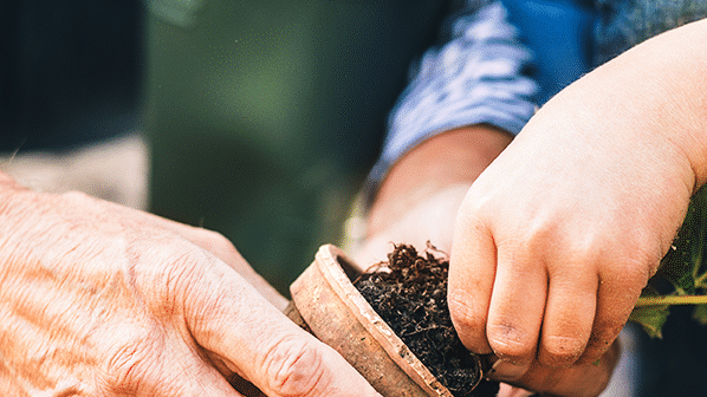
Please compute the straight-line distance between the small plant pot located at column 382, row 357 and the green rubber boot located at column 273, row 85. Roughly is fine. Reply in plain English.
It comes to 279 mm.
Who's farther from the camera here, the green rubber boot located at column 273, row 85 or the spot at column 596, row 208? Reply in plain English.
The green rubber boot located at column 273, row 85 lies farther out.
Where along the depth axis is the striped shirt sleeve located at column 464, row 80, counting from the camera? Roughly is fine. Reply in plain English.
It's about 455 mm away.
Which sits closer to the camera, the spot at column 568, row 34 or the spot at column 40, row 305, in this frame? Reply in plain English.
The spot at column 40, row 305 is closest.
please estimate depth for the small plant pot located at column 382, row 357
Roughly is fine. Reply in plain English.
It's about 324 mm away.
Tell me the distance from the viewpoint to the soil clump located at column 434, row 329. Roughly is fine. Reply in plain English.
The soil clump located at column 434, row 329 sits about 332 mm away.
